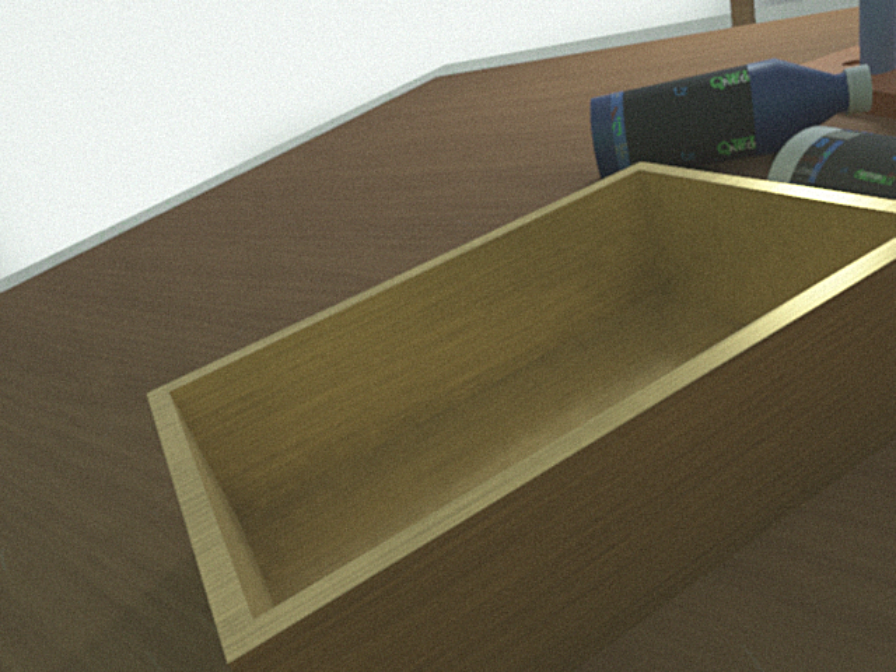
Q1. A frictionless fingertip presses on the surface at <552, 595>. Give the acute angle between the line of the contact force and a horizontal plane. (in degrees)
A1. 0°

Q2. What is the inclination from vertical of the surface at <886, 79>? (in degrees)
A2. 88°

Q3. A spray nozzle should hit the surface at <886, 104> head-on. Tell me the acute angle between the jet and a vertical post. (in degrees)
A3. 90°

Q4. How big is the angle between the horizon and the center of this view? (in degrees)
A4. 27°

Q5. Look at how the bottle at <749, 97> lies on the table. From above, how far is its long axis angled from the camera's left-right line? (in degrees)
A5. 15°

